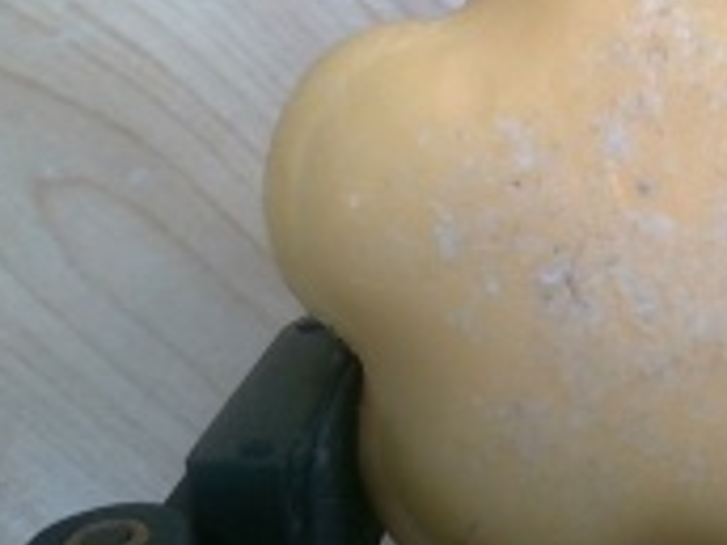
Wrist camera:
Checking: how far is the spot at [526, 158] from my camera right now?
0.068 metres
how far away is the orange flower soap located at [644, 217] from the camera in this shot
0.067 metres
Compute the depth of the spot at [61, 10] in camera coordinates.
0.132 metres
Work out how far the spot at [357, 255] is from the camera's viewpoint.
0.072 metres
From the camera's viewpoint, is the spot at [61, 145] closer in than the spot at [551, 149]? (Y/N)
N
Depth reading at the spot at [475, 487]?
0.073 metres
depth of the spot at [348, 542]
0.079 metres
